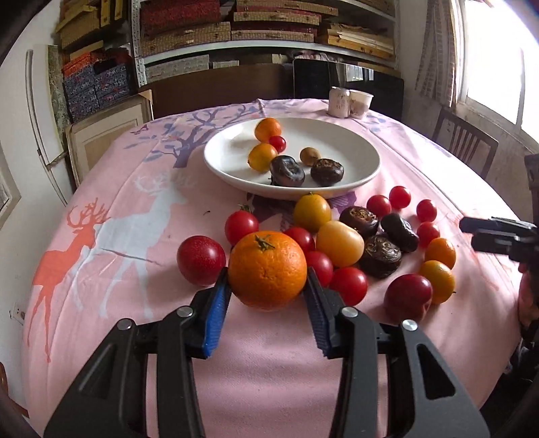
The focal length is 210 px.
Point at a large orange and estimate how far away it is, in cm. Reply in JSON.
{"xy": [266, 262], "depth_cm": 10.0}
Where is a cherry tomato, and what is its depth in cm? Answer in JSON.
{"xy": [349, 282], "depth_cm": 13.2}
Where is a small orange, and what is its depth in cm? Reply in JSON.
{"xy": [268, 126], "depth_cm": 31.9}
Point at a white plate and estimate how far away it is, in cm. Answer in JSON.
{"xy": [227, 149], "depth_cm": 31.4}
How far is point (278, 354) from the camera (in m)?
0.118
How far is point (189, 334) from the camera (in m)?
0.066
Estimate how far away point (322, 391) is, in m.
0.094
